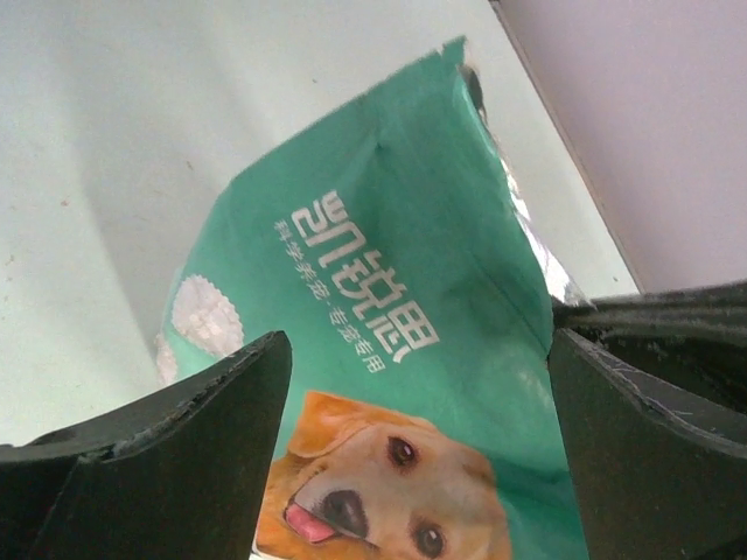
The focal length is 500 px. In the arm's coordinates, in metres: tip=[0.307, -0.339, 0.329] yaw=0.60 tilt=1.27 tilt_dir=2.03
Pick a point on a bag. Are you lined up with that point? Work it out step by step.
Bag: pixel (362, 251)
Where the gripper would land if it went straight down: (384, 361)
Gap right in the image ≈ -0.017 m
Gap up in the image ≈ 0.028 m
Image right, in the arm's axes = (cos(yaw), sin(yaw)) = (cos(0.60), sin(0.60)) = (0.825, 0.565)
Image up, in the arm's axes = (-sin(yaw), cos(yaw)) = (-0.565, 0.825)
Move = gap right · image right + gap up · image up = -0.017 · (0.825, 0.565) + 0.028 · (-0.565, 0.825) = (-0.030, 0.013) m
Goal = tip + move = (0.307, -0.339) + (-0.030, 0.013) = (0.277, -0.326) m
Distance to move = √((-0.030)² + 0.013²) = 0.033 m
Lined up (within 0.02 m)? 0.033 ≥ 0.02, so no
